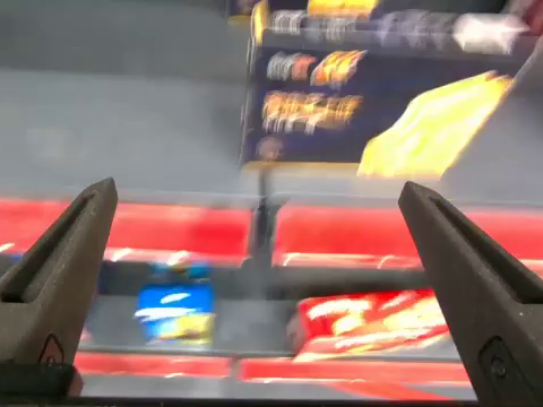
<question>Which is the far one, point 328,80 or point 23,293?</question>
<answer>Point 328,80 is the farther one.</answer>
<question>Which is the far one, point 127,340 or the dark box located at 372,102?</question>
<answer>Point 127,340 is the farther one.</answer>
<question>Which is the far one, point 240,41 or point 520,41?</question>
<answer>Point 240,41 is the farther one.</answer>
<question>Is point 88,129 less than 630 mm away from where the picture was taken?</question>
<answer>yes</answer>
